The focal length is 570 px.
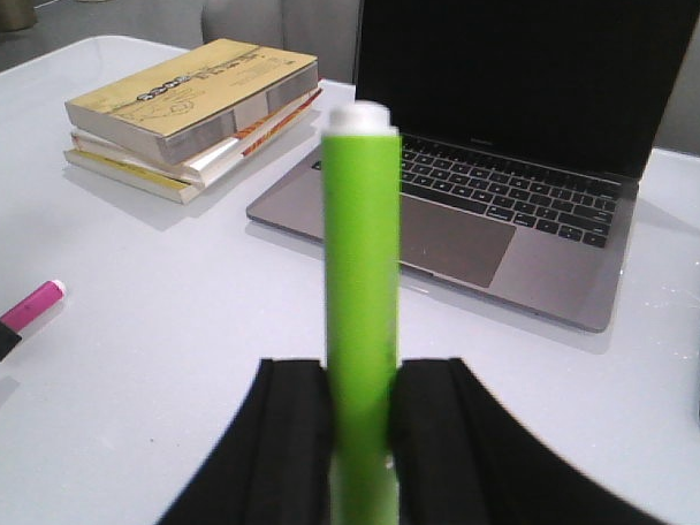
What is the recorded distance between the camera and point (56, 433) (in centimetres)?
34.1

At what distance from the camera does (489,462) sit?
0.081 metres

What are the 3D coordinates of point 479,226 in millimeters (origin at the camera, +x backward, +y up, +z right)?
(-476, 31, 109)

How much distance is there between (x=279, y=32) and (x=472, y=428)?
3.273 feet

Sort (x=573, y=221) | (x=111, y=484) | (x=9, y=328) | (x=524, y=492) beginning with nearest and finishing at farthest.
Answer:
(x=524, y=492)
(x=111, y=484)
(x=9, y=328)
(x=573, y=221)

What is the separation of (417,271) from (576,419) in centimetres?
15.3

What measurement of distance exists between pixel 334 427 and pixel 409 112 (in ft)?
1.731

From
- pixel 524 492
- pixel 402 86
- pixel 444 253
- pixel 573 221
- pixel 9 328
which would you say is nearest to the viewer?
pixel 524 492

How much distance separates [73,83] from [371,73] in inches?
15.40

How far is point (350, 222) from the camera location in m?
0.098

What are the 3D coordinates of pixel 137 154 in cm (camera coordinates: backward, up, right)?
(-52.3, 9.9, -19.5)

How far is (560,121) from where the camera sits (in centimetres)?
53.4

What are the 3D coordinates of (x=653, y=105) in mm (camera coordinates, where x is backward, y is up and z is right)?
(-492, 136, 263)

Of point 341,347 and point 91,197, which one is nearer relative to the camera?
point 341,347

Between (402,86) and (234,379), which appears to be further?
(402,86)

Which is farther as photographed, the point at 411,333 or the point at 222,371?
the point at 411,333

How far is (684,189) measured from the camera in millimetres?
539

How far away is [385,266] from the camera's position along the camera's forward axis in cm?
10.2

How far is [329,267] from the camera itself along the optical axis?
103mm

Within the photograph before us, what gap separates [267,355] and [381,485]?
0.278 m

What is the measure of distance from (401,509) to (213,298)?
356mm

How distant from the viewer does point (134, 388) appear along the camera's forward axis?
0.365 m

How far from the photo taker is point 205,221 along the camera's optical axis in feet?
1.634
